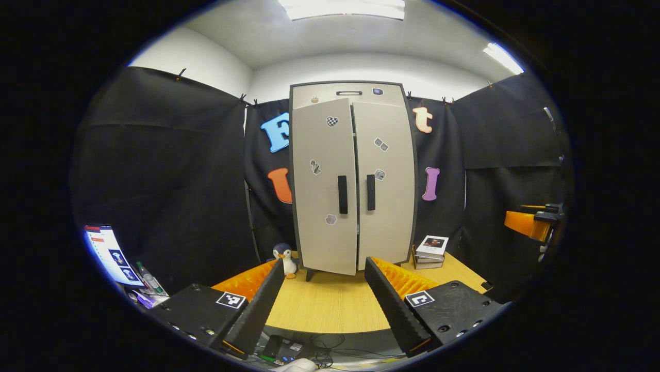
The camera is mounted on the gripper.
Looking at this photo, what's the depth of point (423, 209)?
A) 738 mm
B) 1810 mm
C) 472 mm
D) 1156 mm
D
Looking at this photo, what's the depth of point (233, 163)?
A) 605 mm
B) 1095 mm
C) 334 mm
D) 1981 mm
B
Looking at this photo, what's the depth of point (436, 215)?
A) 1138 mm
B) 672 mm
A
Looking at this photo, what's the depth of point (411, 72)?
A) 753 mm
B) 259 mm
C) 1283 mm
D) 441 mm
C
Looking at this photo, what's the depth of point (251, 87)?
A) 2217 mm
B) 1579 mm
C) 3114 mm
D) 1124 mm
B
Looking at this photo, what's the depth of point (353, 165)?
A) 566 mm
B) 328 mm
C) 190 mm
A
